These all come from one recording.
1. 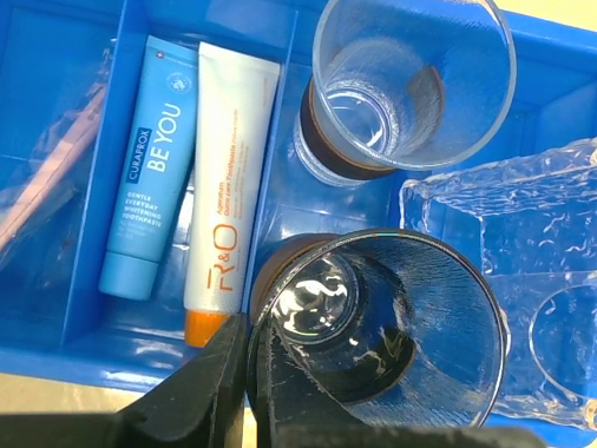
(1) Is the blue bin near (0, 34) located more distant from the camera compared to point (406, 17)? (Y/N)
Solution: Y
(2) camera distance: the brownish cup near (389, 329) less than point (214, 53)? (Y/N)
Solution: Y
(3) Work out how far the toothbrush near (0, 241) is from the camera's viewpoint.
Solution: around 19.8 cm
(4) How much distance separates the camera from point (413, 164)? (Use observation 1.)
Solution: around 18.6 cm
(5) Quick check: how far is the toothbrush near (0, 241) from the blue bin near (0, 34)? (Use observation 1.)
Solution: around 13.2 cm
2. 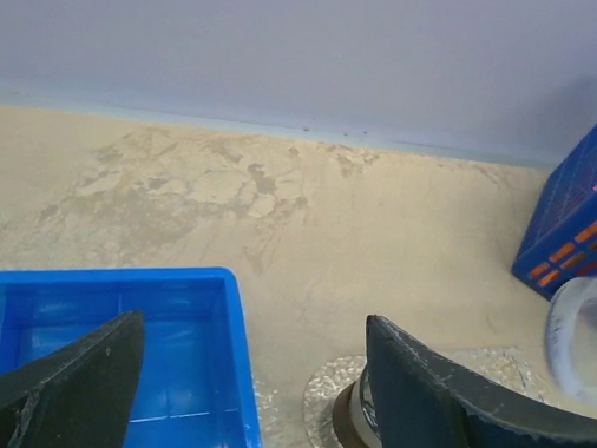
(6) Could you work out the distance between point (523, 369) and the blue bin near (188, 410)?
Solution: around 36.9 cm
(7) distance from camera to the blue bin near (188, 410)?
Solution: around 37.9 cm
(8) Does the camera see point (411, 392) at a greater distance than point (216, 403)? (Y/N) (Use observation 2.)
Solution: N
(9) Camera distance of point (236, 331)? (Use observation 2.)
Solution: around 34.7 cm
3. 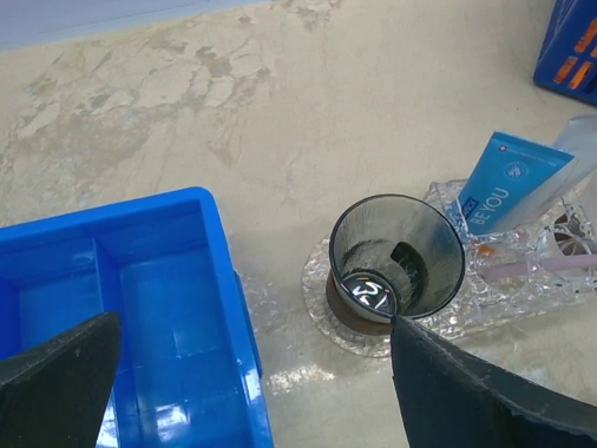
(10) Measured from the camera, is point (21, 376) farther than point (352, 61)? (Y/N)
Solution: N
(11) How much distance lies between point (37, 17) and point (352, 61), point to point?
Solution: around 34.7 cm
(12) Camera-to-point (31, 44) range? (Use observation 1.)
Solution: around 26.6 cm
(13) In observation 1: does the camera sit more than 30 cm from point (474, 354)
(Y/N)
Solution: N
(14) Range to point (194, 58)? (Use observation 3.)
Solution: around 49.0 cm
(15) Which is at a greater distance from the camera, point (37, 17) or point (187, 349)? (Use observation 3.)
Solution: point (37, 17)
